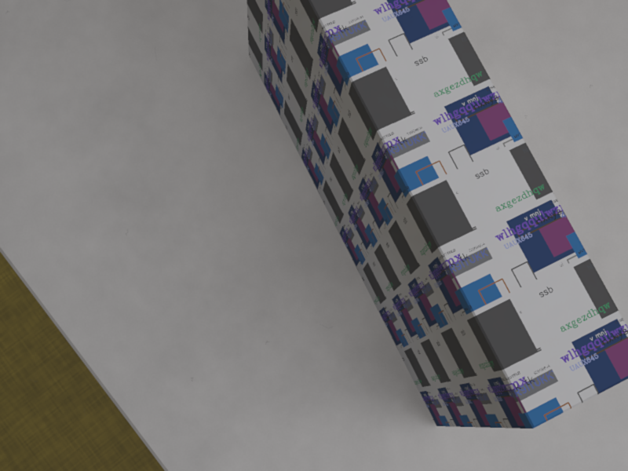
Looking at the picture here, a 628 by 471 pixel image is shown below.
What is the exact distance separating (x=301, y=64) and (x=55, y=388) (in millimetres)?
836

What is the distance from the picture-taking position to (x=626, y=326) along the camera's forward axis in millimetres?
381

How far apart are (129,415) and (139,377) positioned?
0.080ft

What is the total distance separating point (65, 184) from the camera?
59.3cm

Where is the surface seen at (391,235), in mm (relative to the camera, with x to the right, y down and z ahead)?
(40, 0, 456)

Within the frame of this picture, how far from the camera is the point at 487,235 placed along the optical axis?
0.385 metres

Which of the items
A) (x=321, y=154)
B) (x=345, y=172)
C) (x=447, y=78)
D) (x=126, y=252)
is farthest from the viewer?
(x=126, y=252)

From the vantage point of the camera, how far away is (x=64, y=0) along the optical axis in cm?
62.0

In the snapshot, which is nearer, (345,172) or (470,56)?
(470,56)

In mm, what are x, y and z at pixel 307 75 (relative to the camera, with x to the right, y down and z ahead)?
(-4, -86, 475)

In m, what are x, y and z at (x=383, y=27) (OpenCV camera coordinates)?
(0.032, -0.094, 0.403)

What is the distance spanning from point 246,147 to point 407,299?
18.0 cm

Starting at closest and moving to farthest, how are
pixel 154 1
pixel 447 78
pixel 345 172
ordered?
pixel 447 78, pixel 345 172, pixel 154 1

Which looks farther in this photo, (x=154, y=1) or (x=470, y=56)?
(x=154, y=1)

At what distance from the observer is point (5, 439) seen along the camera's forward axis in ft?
3.816

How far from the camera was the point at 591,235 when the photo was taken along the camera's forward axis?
0.608 m

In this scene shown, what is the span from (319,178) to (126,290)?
14.6cm

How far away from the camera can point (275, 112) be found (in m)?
0.612

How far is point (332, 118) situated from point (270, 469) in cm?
23.6

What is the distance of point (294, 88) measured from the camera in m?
0.521

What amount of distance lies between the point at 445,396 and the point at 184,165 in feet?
0.770

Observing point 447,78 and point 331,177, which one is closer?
point 447,78

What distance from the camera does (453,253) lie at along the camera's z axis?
0.383 meters
